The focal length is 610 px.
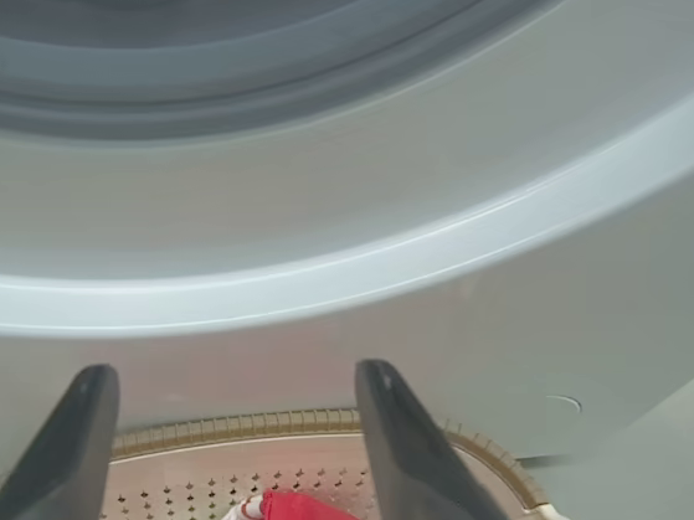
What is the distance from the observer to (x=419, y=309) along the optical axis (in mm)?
221

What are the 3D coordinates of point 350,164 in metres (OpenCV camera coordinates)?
(0.001, -0.028, 0.183)

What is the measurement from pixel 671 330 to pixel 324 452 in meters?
0.156

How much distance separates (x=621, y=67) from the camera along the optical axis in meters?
0.176

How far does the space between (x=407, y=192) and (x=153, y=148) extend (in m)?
0.079

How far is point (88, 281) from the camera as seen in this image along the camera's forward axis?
7.48 inches

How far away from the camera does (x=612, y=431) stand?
393mm

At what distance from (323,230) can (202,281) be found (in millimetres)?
43

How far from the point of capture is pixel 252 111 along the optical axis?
15.5cm

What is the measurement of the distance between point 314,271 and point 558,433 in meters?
0.233

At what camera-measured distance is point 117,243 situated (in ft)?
0.600

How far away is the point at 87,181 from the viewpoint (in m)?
0.162

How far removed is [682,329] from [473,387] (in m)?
0.089

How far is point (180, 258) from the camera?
194 millimetres

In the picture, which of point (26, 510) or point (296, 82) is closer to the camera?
point (26, 510)

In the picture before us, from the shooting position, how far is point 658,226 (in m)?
0.212

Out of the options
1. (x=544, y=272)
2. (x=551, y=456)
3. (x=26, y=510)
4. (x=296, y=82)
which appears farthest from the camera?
(x=551, y=456)

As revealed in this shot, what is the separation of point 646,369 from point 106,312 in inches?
9.97

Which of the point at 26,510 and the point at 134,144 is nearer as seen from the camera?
the point at 26,510

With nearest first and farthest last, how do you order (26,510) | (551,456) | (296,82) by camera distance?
(26,510), (296,82), (551,456)

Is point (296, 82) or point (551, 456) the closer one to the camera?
point (296, 82)

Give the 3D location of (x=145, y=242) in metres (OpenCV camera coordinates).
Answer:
(-0.063, -0.005, 0.186)

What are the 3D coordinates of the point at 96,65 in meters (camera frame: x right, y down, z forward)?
(-0.058, -0.046, 0.136)
